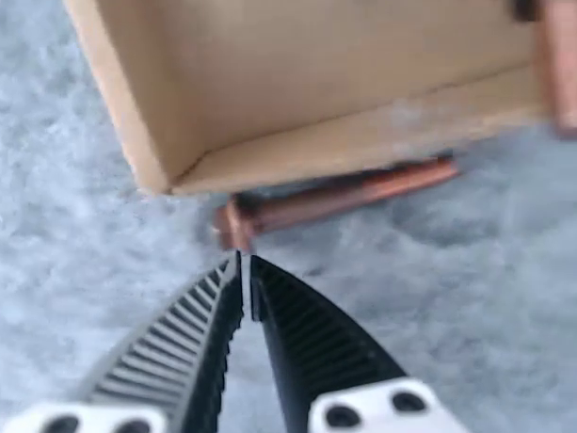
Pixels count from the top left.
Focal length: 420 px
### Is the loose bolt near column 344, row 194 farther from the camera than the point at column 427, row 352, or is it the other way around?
The point at column 427, row 352.

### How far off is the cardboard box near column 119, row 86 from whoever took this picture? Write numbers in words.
Eight centimetres.

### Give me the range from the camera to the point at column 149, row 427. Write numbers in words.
Seven centimetres.

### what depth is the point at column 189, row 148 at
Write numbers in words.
Ten centimetres.

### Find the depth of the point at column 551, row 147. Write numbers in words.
Twelve centimetres.

